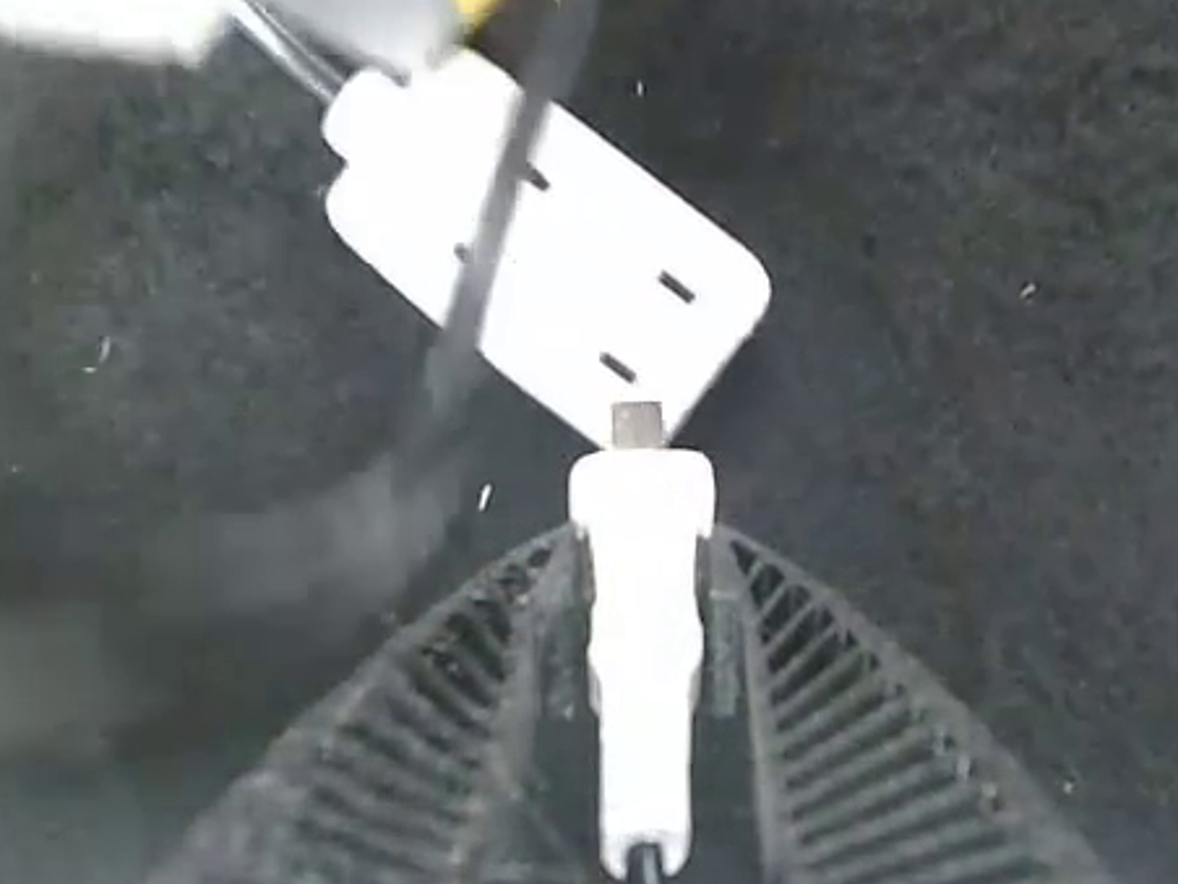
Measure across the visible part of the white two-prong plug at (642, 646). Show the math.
True span ≈ 4.1 cm
Endpoints: (642, 449), (642, 843)
Span in pixels = 843 - 449 = 394 px
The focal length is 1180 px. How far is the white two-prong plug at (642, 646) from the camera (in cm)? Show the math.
Distance = focal length · true span / span in pixels = 1180 · 4.1 / 394 = 12.3 cm
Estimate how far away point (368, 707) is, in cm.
9.7
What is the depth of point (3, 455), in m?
0.161
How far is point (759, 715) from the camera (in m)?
0.101
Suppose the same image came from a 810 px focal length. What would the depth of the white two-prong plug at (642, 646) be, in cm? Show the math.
Distance = focal length · true span / span in pixels = 810 · 4.1 / 394 = 8.4 cm
